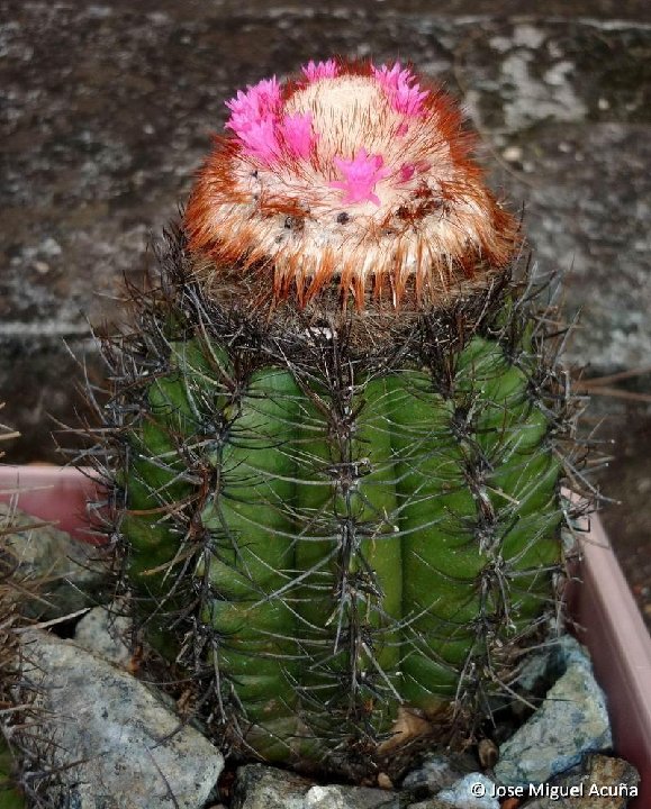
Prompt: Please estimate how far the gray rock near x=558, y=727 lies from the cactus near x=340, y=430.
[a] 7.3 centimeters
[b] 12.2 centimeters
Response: b

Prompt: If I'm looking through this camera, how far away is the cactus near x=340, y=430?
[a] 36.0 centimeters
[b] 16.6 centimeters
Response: a

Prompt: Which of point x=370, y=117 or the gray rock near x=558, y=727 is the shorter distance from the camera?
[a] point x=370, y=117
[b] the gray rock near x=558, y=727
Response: a

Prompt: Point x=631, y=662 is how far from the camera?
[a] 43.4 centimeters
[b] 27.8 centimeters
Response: a

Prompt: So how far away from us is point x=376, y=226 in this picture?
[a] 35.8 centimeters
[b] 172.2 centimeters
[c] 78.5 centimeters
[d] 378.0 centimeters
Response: a

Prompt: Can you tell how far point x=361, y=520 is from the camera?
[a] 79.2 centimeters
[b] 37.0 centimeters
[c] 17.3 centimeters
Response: b

